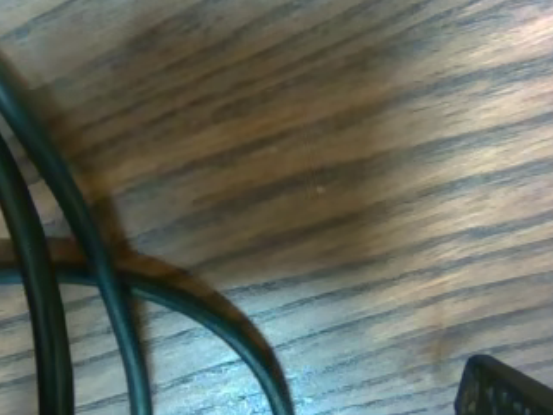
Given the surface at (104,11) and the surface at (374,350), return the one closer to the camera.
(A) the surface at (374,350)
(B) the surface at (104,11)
(B)
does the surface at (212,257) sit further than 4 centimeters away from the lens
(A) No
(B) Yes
(B)
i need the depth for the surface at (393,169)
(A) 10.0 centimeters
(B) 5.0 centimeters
(A)
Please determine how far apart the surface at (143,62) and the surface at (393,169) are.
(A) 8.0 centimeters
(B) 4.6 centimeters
(B)
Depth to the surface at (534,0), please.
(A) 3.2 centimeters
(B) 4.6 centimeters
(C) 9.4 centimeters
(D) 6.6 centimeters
(C)
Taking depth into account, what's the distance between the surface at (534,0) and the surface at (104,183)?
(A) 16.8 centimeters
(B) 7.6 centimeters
(B)
